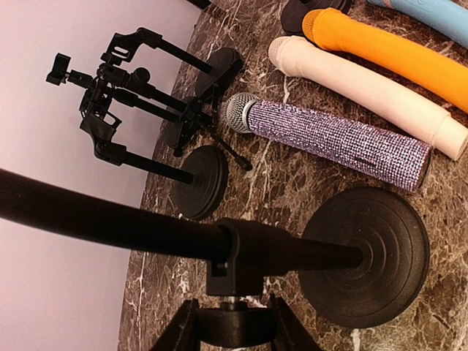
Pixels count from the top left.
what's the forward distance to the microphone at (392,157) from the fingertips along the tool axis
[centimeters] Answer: About 7.6 centimeters
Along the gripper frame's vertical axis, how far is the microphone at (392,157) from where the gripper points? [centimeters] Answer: 4.0 centimeters up
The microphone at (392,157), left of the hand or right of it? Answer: Right
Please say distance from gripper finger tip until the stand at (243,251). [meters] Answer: About 0.034 meters
